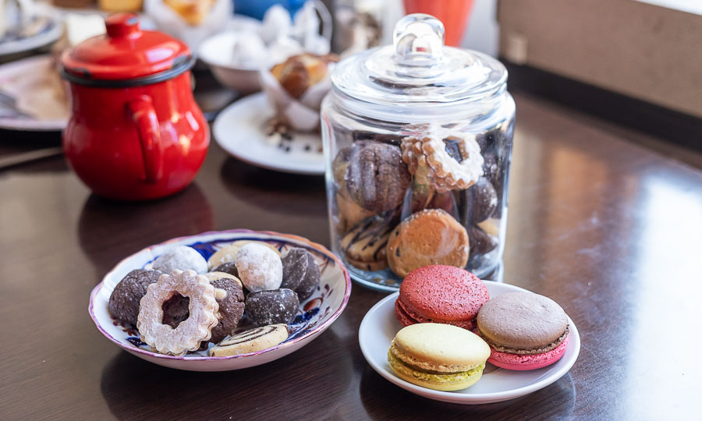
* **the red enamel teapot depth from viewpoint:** 64 cm
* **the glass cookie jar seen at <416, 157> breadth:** 10 cm
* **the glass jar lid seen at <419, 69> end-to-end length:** 10 cm
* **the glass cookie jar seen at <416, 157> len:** 15 cm
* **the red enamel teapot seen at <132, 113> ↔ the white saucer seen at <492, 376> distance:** 30 cm
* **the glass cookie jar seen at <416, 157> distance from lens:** 54 cm
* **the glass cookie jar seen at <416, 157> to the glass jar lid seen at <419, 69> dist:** 5 cm
